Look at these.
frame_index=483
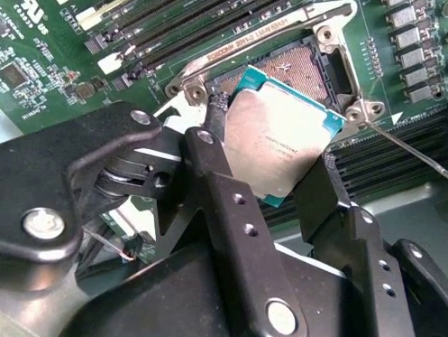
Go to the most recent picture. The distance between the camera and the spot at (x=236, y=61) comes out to 179 millimeters.
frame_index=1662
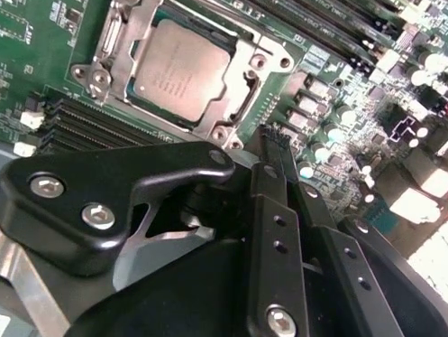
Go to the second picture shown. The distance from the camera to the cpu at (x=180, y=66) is 182 millimeters.
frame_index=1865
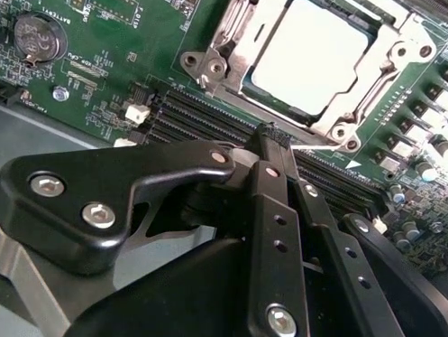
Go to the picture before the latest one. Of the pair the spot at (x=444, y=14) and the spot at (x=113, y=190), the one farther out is the spot at (x=444, y=14).
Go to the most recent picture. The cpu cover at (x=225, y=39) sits 159 millimeters from the camera.
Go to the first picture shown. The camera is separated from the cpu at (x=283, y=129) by 142 millimeters.
